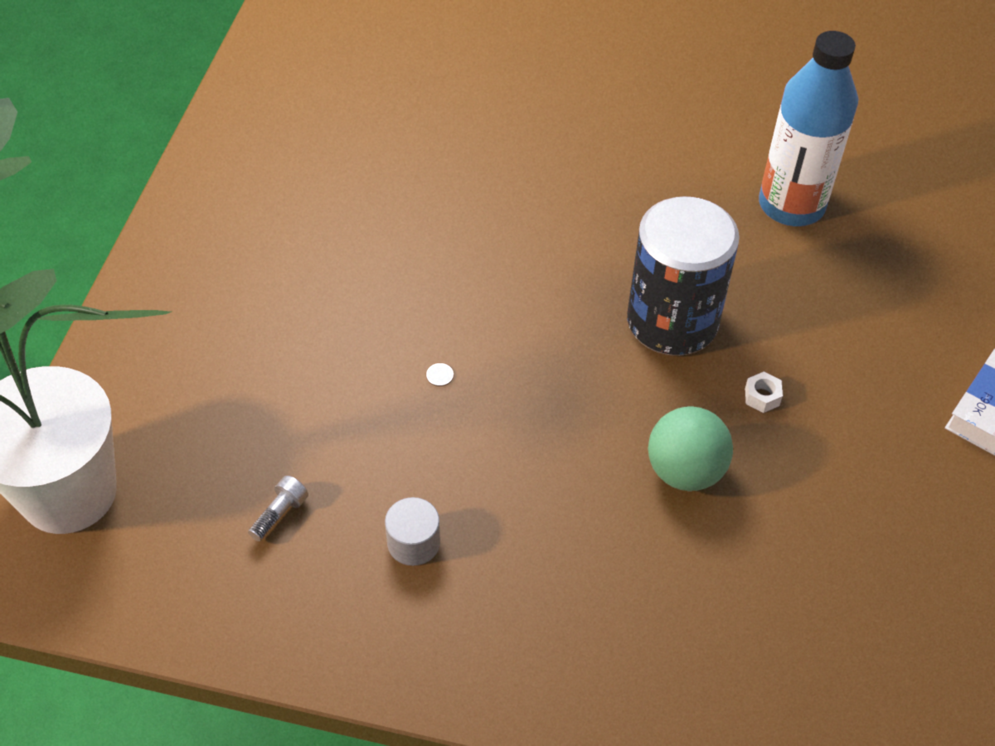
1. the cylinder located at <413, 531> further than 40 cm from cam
Yes
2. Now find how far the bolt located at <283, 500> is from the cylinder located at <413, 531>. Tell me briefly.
Estimated: 10.1 cm.
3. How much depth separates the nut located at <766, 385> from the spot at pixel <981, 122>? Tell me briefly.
by 18.6 cm
